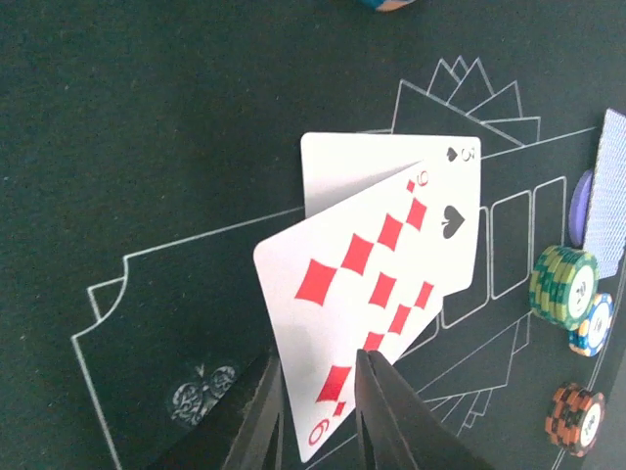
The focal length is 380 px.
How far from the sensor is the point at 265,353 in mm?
88

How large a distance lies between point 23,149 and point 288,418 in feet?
0.319

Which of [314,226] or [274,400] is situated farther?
[314,226]

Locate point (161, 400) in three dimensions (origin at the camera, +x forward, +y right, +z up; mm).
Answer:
(95, -37, -41)

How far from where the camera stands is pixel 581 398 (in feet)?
0.740

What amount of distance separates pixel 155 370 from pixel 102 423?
1.6 cm

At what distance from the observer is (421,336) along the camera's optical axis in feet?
0.488

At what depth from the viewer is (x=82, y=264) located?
0.264 ft

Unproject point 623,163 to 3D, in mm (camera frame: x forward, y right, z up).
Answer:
(224, 186, 43)

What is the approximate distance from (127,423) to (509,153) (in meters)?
0.170

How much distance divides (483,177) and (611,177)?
4.64 inches

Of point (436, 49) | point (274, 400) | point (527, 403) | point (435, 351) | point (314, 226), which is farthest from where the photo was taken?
point (527, 403)

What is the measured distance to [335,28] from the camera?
106mm

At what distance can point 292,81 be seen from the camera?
0.101 metres

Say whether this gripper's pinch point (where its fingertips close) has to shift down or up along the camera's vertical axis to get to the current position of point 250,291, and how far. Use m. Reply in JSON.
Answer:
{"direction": "up", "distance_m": 0.018}

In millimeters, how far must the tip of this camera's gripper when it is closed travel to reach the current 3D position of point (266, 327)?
21

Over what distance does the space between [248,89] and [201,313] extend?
58mm

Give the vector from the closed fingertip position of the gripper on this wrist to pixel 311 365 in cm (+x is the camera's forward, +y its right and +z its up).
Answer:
(2.0, -0.2, -0.6)

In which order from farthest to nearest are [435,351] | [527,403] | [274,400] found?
[527,403] → [435,351] → [274,400]

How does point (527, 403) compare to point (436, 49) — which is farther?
point (527, 403)

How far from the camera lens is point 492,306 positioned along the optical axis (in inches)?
6.92

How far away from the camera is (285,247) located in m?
0.104

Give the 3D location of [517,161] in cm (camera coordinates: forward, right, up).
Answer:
(17.0, 9.3, 3.4)

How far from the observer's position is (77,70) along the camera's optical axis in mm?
75

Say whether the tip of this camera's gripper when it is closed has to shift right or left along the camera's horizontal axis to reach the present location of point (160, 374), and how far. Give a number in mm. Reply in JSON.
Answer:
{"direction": "left", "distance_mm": 39}

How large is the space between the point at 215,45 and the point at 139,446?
0.099 meters
